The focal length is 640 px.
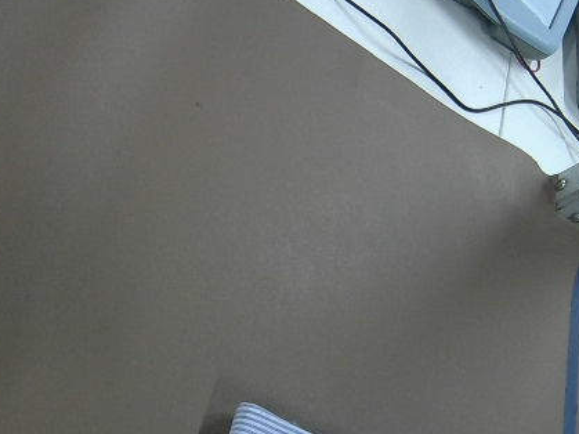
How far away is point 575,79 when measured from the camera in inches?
30.22

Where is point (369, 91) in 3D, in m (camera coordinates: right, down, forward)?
(0.050, -0.079, 0.414)

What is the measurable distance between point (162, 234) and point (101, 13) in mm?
125

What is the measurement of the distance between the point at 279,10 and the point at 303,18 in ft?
0.056

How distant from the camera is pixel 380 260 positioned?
1.179ft

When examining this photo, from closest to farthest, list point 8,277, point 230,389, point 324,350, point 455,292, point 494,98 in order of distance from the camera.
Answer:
point 8,277 < point 230,389 < point 324,350 < point 455,292 < point 494,98

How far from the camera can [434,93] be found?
0.631m

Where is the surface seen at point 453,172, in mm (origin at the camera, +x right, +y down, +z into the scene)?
(105, -28, 422)

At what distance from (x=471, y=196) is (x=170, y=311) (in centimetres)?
22.6

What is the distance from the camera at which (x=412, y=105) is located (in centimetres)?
42.9

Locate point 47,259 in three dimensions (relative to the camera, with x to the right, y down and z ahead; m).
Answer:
(-0.102, 0.018, 0.264)

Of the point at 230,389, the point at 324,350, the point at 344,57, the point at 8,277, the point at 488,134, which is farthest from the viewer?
the point at 488,134

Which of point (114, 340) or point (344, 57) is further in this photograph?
point (344, 57)

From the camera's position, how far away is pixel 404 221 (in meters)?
0.382

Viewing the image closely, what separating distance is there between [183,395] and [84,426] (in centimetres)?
4.3

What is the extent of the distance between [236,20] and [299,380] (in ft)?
0.691

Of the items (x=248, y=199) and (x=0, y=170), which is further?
(x=248, y=199)

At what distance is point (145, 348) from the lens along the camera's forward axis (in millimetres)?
269

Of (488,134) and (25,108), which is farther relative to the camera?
(488,134)

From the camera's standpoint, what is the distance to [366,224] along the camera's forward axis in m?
0.365

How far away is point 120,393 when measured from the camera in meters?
0.256

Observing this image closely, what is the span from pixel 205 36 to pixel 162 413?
20.9 centimetres

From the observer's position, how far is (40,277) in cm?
25.9
